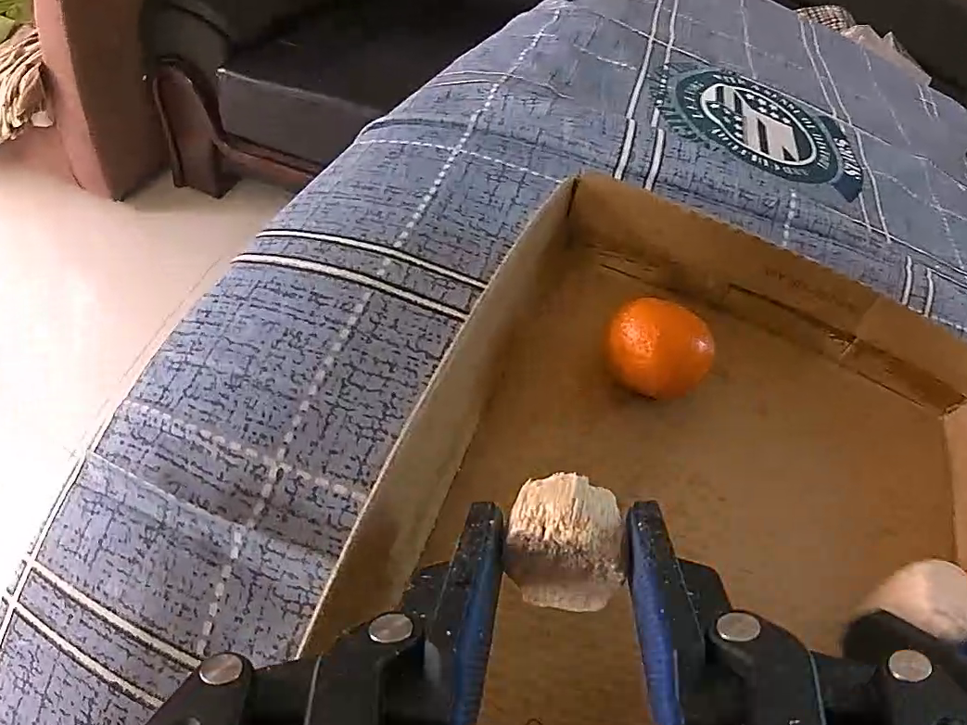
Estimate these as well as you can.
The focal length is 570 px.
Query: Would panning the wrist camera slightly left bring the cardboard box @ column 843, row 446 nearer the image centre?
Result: No
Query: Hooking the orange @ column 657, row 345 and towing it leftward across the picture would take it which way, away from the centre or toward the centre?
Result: Toward the centre
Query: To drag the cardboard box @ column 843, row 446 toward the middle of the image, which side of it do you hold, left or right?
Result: Left
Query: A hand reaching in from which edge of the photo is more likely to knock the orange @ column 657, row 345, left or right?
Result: Right
